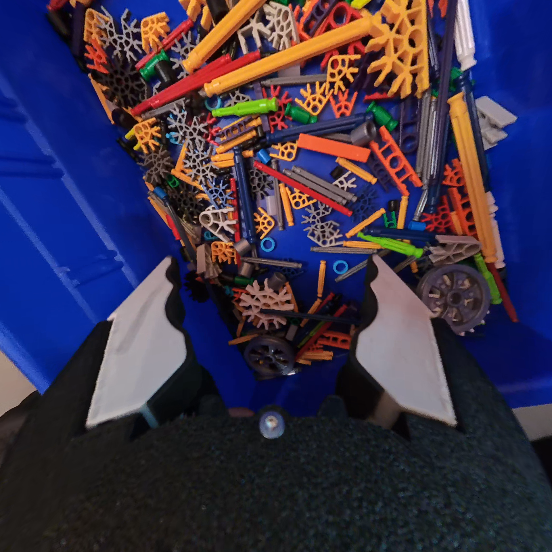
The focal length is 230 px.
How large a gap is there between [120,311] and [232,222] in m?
0.08

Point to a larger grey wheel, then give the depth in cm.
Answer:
(454, 298), 13.2 cm

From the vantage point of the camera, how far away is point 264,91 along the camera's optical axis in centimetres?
12.2

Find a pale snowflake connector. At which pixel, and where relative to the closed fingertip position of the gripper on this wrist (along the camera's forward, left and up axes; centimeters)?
[266, 301], offset (0.7, 0.6, -3.3)

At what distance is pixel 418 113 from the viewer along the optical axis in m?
0.12

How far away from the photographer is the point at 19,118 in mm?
96

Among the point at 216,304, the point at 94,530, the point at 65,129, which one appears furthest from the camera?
the point at 216,304

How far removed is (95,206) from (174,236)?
4.8 centimetres

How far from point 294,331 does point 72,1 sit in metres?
0.22

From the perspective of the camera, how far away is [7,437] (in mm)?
213

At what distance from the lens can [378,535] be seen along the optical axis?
3.7 centimetres

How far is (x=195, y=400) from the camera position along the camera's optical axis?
0.393 ft

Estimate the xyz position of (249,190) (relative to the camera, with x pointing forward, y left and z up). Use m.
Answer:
(0.142, 0.016, 0.052)

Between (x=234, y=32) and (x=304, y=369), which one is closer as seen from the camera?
(x=234, y=32)

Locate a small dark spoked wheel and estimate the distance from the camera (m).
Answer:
(269, 355), 0.171 m

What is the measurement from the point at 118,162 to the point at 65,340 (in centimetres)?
10.2

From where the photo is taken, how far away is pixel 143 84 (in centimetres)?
12.8

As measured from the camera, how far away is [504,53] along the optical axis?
0.312ft

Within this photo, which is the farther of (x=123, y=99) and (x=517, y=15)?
(x=123, y=99)

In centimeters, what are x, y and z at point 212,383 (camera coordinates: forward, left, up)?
(14.5, 4.0, -6.7)

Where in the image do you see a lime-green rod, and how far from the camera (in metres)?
(391,244), 0.130 metres
